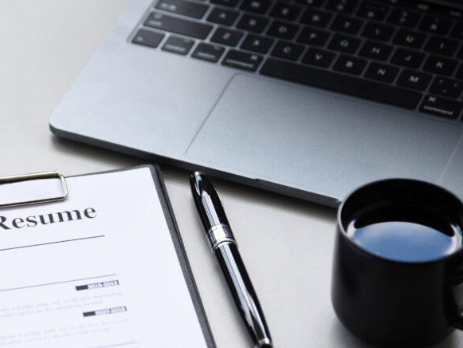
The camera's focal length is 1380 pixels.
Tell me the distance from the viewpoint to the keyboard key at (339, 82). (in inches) Close to 32.7 in.
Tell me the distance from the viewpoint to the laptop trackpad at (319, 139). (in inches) Close to 31.5 in.
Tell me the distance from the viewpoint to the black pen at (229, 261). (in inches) Close to 29.2 in.
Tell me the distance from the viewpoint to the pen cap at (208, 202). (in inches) Close to 30.2 in.
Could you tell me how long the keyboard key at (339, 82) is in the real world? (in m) 0.097 m or so.
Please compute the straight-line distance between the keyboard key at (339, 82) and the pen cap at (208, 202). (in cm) It comes to 12.7 cm.
